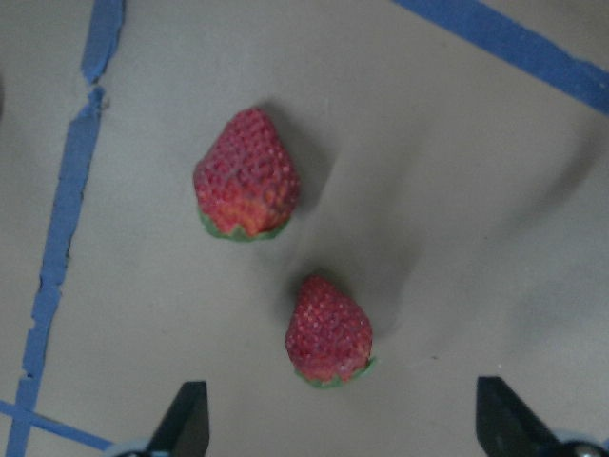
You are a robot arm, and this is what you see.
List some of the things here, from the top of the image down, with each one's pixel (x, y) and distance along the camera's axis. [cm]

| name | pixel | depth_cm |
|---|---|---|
| red strawberry | [246, 186] | 12.0 |
| red strawberry | [328, 337] | 14.7 |

